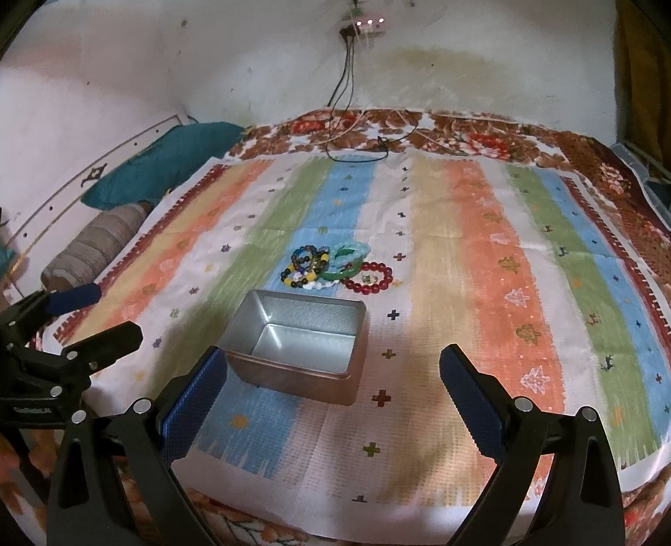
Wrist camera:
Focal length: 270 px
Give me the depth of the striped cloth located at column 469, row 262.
Looks like 39cm.
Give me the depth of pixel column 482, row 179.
Looks like 59cm.
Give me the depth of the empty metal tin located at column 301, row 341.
Looks like 33cm.
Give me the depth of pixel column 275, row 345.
Looks like 33cm.
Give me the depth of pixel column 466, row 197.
Looks like 53cm.
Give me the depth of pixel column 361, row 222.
Looks like 50cm.
